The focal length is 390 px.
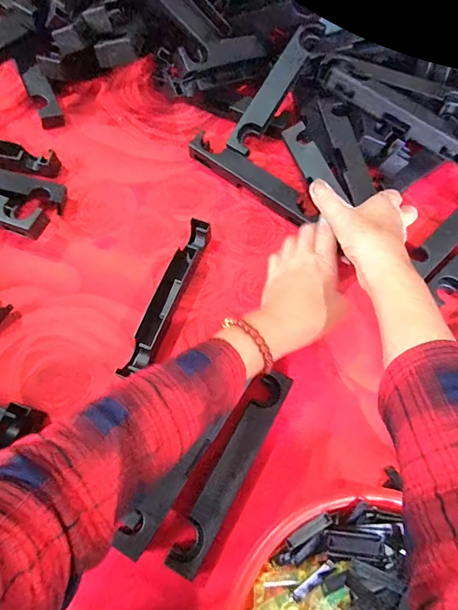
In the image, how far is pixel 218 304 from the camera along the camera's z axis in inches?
17.35

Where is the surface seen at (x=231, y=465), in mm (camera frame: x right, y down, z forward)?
(3, 150, 359)

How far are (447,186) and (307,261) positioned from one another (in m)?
0.270

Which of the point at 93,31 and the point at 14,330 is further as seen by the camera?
the point at 93,31

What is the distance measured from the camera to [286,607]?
32.6 centimetres

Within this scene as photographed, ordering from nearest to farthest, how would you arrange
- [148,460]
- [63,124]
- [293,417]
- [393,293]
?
[148,460] < [393,293] < [293,417] < [63,124]

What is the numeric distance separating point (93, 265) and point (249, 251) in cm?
18.6

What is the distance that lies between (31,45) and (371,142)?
1.525 ft

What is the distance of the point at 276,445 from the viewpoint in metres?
0.388

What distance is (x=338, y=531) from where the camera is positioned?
343 mm

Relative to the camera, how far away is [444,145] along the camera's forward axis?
0.457 metres

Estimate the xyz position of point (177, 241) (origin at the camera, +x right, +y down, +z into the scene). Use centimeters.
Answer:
(-6.3, -7.8, 46.9)

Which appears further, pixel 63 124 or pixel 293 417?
pixel 63 124

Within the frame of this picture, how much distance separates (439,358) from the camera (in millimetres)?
274

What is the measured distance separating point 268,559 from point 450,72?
2.037 feet

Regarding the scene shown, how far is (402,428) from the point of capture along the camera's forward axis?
10.75 inches

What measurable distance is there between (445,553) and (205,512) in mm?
193

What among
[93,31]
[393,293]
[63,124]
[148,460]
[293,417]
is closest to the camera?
[148,460]

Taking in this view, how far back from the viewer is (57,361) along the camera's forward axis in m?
0.416

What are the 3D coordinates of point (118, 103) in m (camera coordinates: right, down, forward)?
(-0.158, -0.288, 0.550)

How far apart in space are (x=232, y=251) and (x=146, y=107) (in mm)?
265

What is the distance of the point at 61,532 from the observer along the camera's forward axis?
220mm
